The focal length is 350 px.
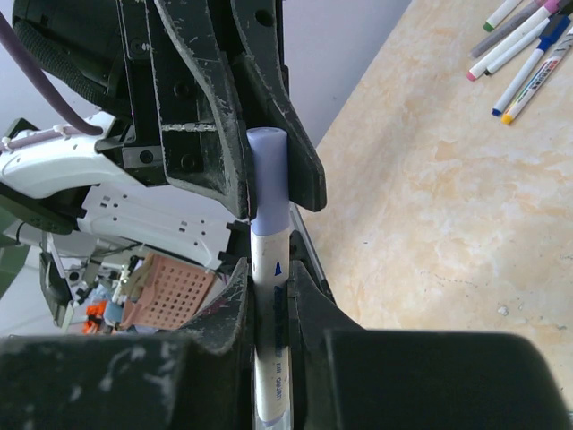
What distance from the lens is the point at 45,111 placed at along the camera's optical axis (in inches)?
26.33

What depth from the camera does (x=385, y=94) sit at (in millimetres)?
581

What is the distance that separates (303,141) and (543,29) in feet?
1.31

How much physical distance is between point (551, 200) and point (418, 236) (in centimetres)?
13.7

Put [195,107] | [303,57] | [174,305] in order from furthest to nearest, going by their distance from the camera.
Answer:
[174,305], [303,57], [195,107]

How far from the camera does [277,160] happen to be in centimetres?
9.9

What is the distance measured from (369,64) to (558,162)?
1.681 ft

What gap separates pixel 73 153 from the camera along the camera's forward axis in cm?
31.6

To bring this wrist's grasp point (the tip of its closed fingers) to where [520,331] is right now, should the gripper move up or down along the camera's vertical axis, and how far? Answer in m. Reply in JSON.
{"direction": "down", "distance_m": 0.070}

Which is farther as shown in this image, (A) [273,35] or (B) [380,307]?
(B) [380,307]

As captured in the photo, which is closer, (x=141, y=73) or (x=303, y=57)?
(x=141, y=73)

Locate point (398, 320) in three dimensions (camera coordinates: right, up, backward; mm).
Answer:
(124, -112, -385)

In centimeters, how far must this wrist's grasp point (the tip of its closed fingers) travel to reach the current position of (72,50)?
17.0

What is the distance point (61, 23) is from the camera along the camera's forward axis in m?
0.19

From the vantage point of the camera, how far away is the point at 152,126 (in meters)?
0.17

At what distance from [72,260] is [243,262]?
953 mm

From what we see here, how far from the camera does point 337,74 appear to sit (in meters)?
0.73

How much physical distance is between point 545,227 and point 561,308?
0.224 ft

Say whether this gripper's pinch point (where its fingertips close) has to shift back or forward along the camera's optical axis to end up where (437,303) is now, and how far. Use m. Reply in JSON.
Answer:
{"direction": "forward", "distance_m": 0.203}

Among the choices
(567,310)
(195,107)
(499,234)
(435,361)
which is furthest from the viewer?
(499,234)

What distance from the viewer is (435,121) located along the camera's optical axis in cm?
45.1

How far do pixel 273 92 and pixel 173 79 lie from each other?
0.185ft

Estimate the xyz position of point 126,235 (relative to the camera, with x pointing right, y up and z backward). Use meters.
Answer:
(-0.217, -0.023, -0.475)

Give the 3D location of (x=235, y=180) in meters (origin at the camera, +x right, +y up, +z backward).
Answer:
(-0.014, 0.010, -0.097)

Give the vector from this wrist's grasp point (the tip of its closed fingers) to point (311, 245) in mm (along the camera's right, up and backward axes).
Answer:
(47, -28, -463)

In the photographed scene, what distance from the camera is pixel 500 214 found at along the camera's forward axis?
32.7cm

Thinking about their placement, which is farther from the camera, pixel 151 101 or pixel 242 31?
pixel 151 101
